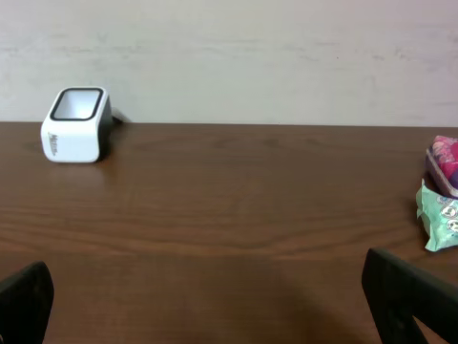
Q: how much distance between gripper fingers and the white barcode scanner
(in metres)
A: 0.416 meters away.
